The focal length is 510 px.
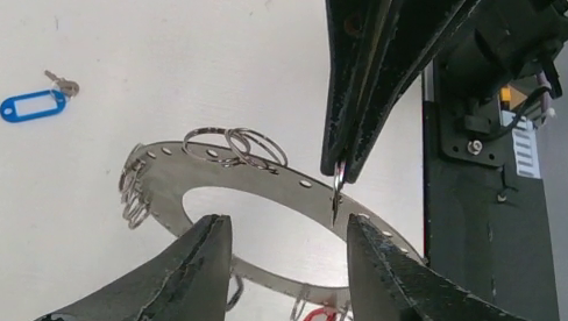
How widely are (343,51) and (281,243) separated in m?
0.296

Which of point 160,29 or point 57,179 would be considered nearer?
point 57,179

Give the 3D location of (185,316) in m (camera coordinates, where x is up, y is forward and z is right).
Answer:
(-0.026, 0.085, -0.017)

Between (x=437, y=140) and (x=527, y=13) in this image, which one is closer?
(x=527, y=13)

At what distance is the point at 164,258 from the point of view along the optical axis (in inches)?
4.17

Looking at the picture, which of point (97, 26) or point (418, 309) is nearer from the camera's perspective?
point (418, 309)

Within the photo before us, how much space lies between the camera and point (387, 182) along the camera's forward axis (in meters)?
0.459

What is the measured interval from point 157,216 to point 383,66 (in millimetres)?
304

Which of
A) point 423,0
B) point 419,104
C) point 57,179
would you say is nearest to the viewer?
point 423,0

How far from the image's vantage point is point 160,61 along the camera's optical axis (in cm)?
45.1

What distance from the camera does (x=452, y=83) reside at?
1.662 feet

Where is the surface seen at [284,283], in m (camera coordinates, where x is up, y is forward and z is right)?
(-0.096, 0.395, 0.001)

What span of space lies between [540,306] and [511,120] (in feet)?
0.623

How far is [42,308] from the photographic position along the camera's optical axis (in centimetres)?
35.2

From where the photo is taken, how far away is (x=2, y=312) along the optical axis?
34.5 centimetres

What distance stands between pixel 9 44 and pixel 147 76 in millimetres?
113

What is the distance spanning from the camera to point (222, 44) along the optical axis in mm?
474

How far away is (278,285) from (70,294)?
0.497 ft

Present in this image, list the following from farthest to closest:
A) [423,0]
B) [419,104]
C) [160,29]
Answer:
[419,104], [160,29], [423,0]

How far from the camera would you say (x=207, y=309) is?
0.106 m

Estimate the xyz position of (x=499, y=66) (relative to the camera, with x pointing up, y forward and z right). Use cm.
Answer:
(8.7, 46.3, 20.0)

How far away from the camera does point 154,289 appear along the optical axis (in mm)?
89
